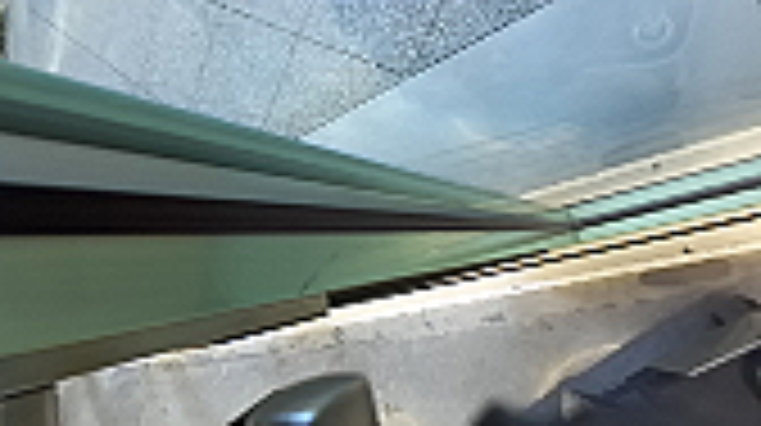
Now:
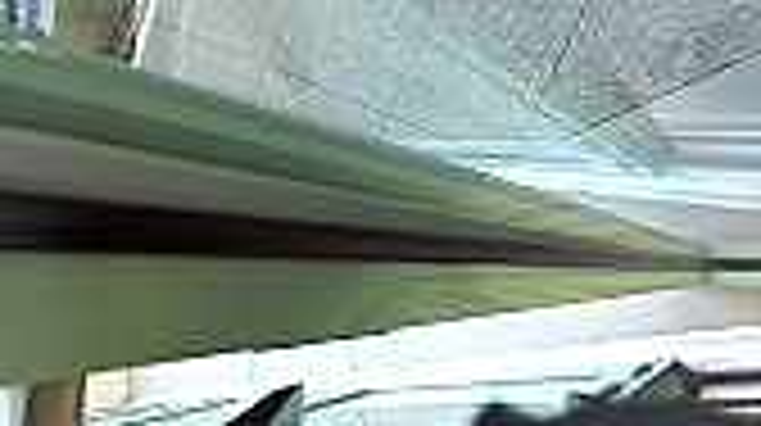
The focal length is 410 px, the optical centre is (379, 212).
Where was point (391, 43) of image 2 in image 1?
out of view
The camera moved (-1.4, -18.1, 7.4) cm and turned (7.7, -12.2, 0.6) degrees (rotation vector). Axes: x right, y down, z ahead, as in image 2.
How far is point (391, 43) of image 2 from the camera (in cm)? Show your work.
Match in image 1: out of view, so can't triangulate
Depth by eye ≈ 140.6 cm
